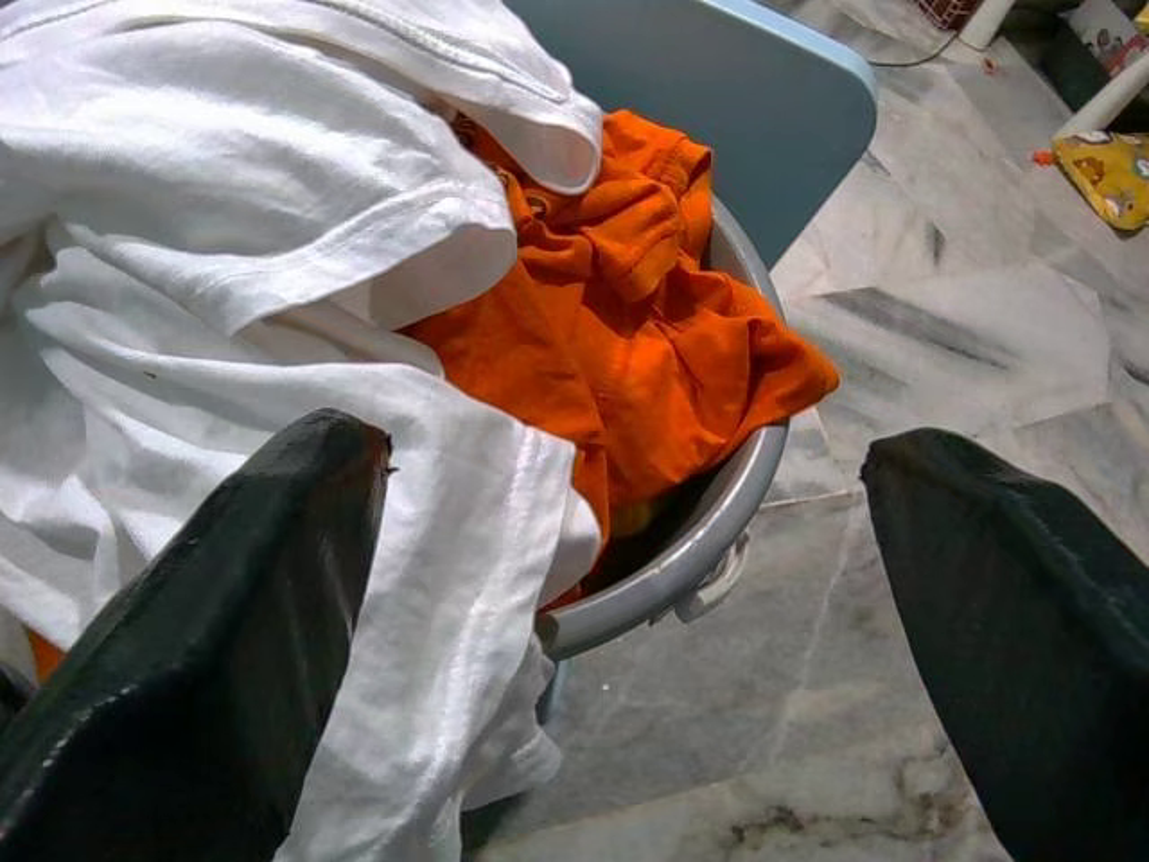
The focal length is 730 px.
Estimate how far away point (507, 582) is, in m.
0.204
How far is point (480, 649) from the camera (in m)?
0.192
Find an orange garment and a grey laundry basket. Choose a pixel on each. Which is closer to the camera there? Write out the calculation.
Orange garment: at (636, 354), depth ~ 32.1 cm
Grey laundry basket: at (688, 575), depth ~ 26.8 cm
Comparison: 26.8 < 32.1
Closer to the camera: grey laundry basket
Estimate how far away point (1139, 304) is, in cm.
128.9
